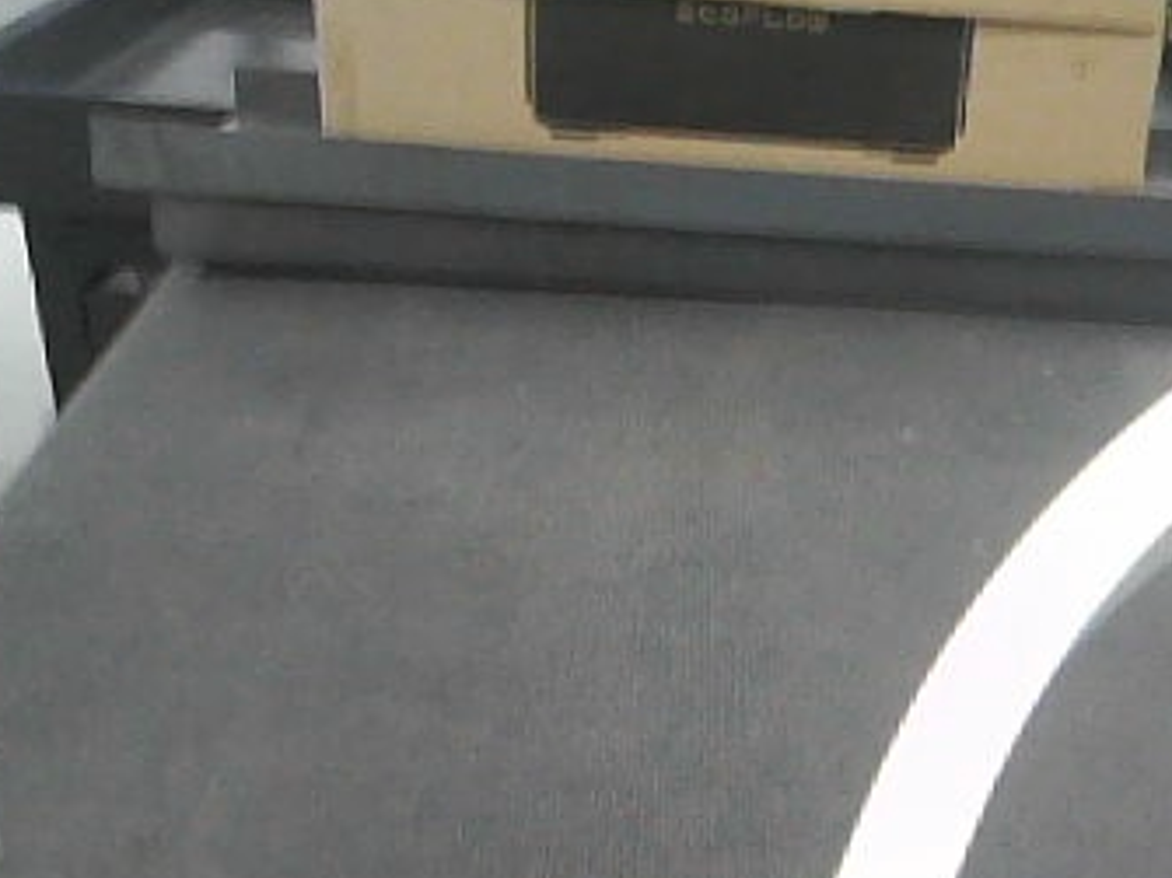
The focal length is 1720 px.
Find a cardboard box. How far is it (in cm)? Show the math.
Pixel: (893, 22)
Endpoints: (320, 26), (1166, 26)
Span in pixels = 1166 − 320 = 846 px
Real span ≈ 45.0 cm
Distance = focal length × real span ÷ span in pixels = 1720 × 45.0 ÷ 846 = 91.5 cm
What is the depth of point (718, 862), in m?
0.57
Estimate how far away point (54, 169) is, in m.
1.29
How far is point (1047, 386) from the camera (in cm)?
91.6
